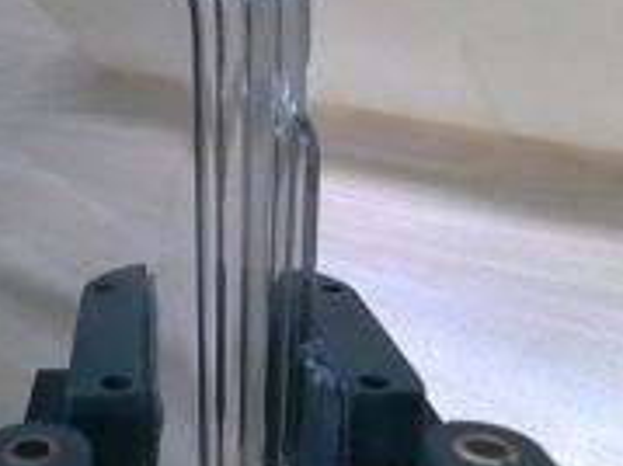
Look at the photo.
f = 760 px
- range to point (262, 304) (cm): 8.5
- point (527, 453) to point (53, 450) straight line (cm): 4.4
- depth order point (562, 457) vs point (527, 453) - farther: point (562, 457)
